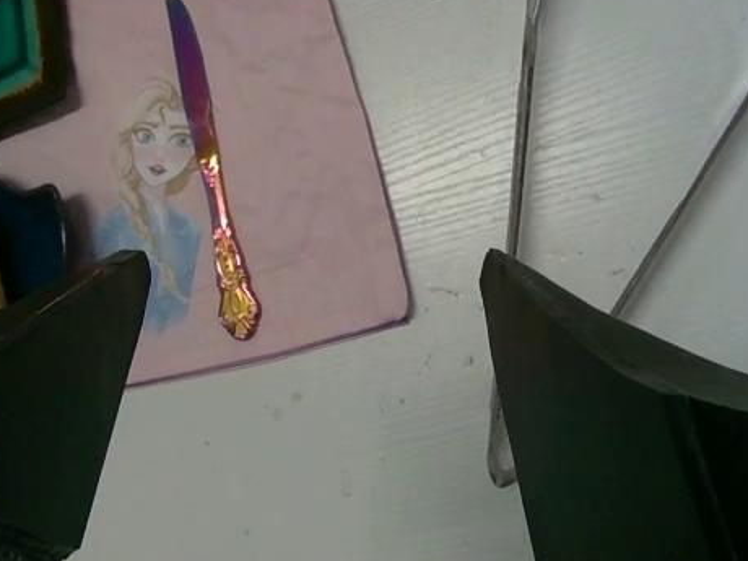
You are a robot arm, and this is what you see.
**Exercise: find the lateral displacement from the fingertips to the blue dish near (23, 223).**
199 millimeters left.

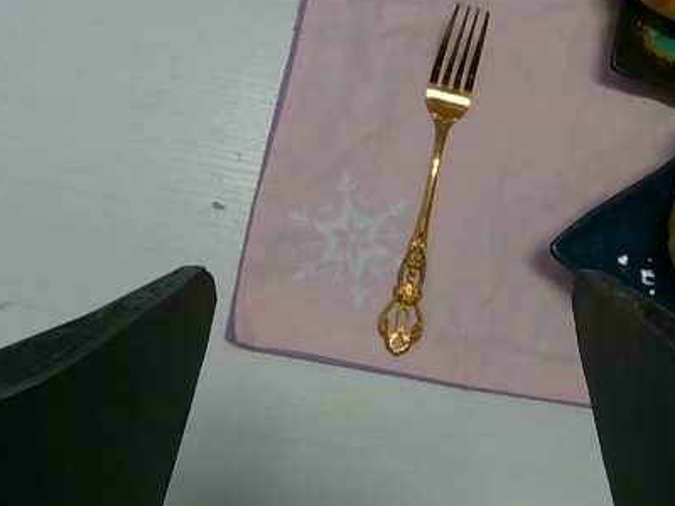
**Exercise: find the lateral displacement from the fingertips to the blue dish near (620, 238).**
121 millimeters right.

